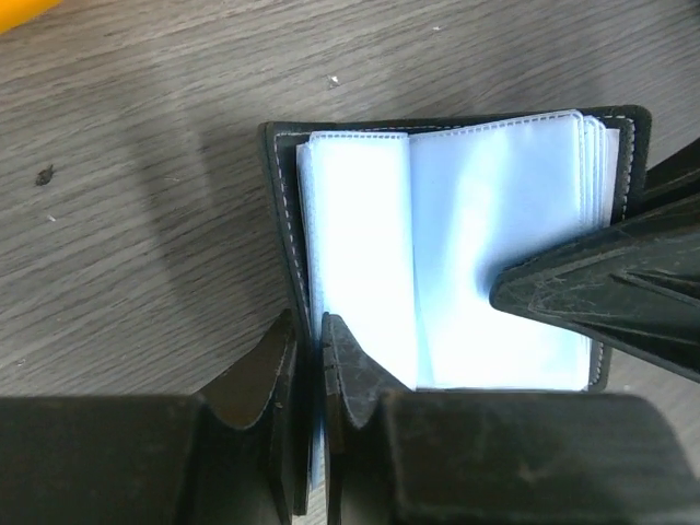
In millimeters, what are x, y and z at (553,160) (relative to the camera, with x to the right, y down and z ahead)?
(57, -29, 136)

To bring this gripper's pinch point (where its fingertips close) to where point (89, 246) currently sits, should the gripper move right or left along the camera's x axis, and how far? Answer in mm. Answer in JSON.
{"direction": "left", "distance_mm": 61}

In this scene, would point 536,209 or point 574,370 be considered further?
point 574,370

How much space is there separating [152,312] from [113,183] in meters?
0.040

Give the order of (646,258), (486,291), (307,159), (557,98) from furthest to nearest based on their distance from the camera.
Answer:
(557,98) > (486,291) > (646,258) > (307,159)

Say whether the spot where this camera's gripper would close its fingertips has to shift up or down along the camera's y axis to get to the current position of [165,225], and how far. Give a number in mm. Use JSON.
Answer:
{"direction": "up", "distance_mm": 30}

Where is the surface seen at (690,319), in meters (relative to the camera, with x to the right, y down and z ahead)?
(0.099, 0.017, 0.144)

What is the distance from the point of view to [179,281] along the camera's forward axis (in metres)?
0.144

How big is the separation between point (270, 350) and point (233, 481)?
5.9 cm

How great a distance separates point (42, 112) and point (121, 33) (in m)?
0.030

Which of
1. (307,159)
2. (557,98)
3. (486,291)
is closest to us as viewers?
(307,159)

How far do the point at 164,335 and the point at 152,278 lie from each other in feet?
0.062

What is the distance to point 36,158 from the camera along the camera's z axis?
0.395ft

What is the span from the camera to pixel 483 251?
0.151m

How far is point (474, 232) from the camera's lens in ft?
0.488

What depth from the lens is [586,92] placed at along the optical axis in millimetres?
208

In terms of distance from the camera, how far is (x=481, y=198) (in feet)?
0.474

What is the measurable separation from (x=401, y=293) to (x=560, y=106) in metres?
0.117

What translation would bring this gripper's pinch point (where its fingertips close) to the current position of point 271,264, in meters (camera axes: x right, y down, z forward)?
(-0.013, -0.018, 0.008)

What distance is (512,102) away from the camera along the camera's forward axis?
0.191 metres

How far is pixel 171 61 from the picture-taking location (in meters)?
0.132

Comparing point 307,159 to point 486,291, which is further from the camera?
point 486,291

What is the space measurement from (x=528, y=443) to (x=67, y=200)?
133 mm

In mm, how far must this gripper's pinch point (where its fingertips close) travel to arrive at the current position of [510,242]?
68

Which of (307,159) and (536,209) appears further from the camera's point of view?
(536,209)

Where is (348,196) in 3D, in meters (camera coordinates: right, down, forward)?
(-0.001, -0.017, 0.125)

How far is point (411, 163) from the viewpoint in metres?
0.145
